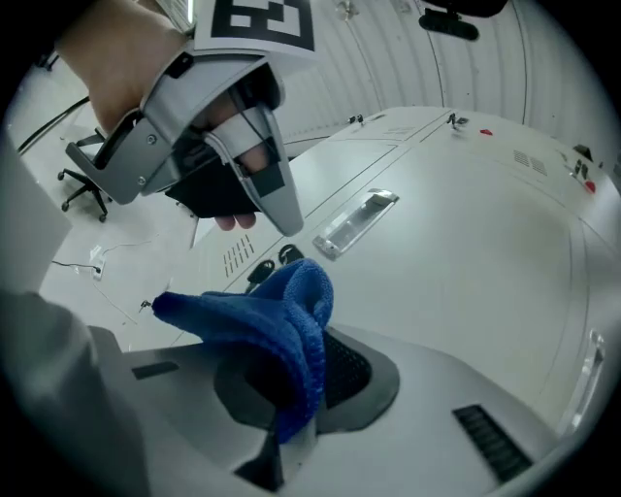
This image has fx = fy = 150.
nearest pick (the spot at pixel x=333, y=186, the spot at pixel x=435, y=282): the spot at pixel x=435, y=282
camera range to the spot at pixel x=365, y=281: 11.7 centimetres
camera-to-spot at pixel x=426, y=347 distance: 7.1 centimetres
the spot at pixel x=373, y=267 range from camera: 12.1 centimetres
the spot at pixel x=366, y=275 depth from viewpoint: 12.0 centimetres
spatial distance the spot at pixel x=435, y=282 to the spot at pixel x=366, y=275: 5.5 centimetres
camera-to-spot at pixel x=271, y=223 distance: 24.1 centimetres
